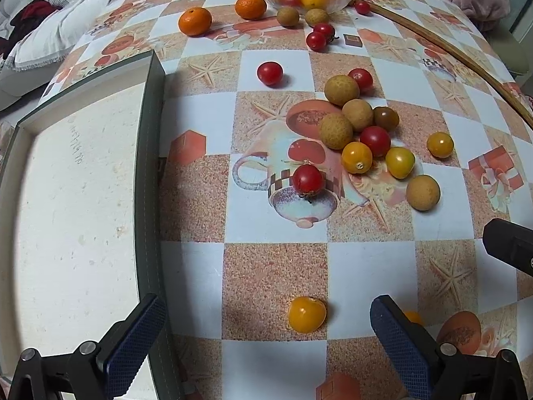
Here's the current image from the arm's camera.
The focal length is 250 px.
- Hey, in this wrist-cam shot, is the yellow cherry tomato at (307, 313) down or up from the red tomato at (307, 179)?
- down
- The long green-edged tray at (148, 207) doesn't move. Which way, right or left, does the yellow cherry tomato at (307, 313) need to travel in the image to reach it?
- left
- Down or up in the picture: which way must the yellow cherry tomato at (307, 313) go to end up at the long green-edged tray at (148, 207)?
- up
